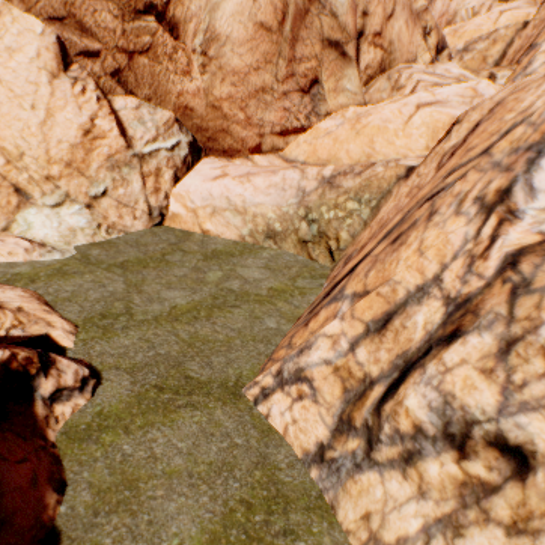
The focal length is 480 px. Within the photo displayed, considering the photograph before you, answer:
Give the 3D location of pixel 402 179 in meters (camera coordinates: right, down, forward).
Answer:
(3.49, -2.39, 13.92)

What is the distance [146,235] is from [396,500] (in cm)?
1232

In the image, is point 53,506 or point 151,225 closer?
point 53,506

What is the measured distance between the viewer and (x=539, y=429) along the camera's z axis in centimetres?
510

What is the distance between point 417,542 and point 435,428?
5.00ft

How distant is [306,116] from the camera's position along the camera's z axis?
20.2 meters

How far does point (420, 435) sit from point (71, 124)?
1438 centimetres

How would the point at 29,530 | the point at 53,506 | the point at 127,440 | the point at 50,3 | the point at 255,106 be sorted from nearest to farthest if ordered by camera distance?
the point at 29,530 < the point at 53,506 < the point at 127,440 < the point at 50,3 < the point at 255,106

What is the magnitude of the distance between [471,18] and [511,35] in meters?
12.9

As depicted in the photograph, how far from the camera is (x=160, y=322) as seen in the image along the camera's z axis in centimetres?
1122

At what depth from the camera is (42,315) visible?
10.4 m

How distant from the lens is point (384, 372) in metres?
7.12

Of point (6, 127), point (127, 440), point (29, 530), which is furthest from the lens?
point (6, 127)

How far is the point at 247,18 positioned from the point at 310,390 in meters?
14.1

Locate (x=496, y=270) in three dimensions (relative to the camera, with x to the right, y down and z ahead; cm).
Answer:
(276, 2, 623)

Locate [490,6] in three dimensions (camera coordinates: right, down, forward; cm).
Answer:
(1846, -2218, 4683)

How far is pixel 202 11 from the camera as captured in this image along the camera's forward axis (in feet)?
57.4

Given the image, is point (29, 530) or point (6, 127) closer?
point (29, 530)

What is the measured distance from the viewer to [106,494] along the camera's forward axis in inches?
257

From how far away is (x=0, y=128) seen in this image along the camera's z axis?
592 inches

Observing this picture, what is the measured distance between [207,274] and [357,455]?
8.18m

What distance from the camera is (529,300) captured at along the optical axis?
5.57 m

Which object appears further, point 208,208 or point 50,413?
point 208,208
